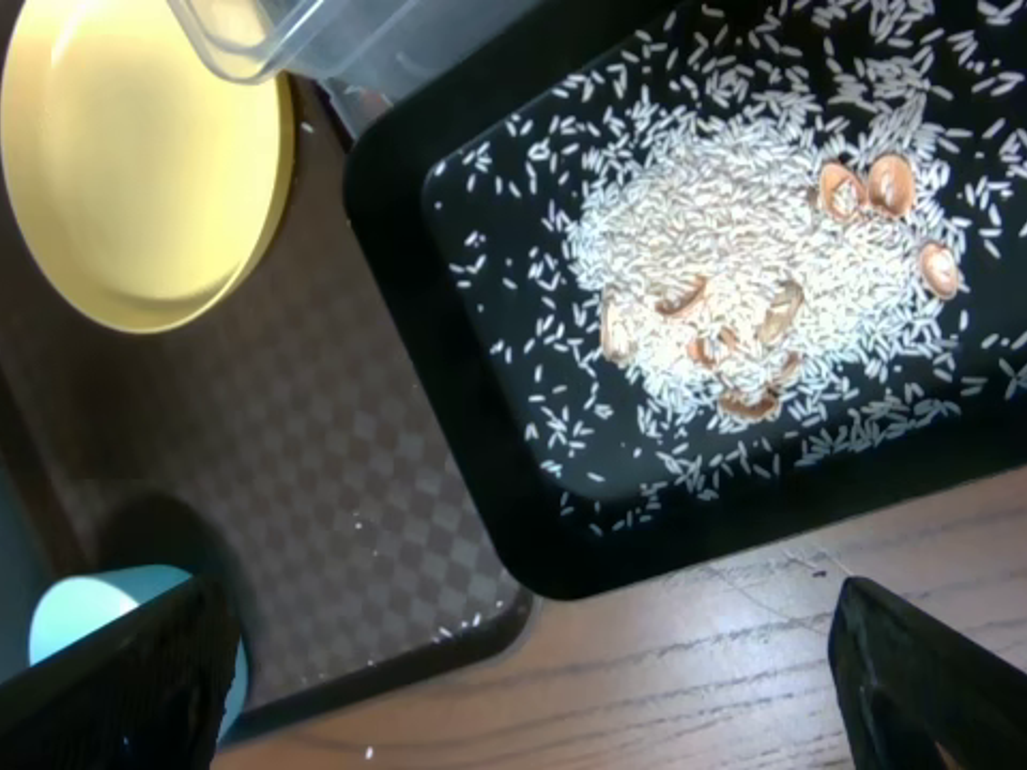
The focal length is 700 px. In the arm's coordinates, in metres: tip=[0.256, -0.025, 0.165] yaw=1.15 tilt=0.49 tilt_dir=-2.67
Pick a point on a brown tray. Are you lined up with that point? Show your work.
Brown tray: at (242, 426)
Where the gripper would land: (709, 420)
Error right in the picture ≈ -0.225 m
Error up in the picture ≈ -0.021 m
Picture right, in the arm's axes = (cos(yaw), sin(yaw)) = (cos(1.15), sin(1.15)) = (0.408, 0.913)
Picture up, in the arm's axes = (-sin(yaw), cos(yaw)) = (-0.913, 0.408)
Move = error right · picture right + error up · picture up = -0.225 · (0.408, 0.913) + (-0.021) · (-0.913, 0.408) = (-0.073, -0.214) m
Target = tip + move = (0.256, -0.025) + (-0.073, -0.214) = (0.183, -0.239) m
Distance to move = √((-0.073)² + (-0.214)²) = 0.226 m
Lined up (within 0.02 m)? 0.226 ≥ 0.02, so no
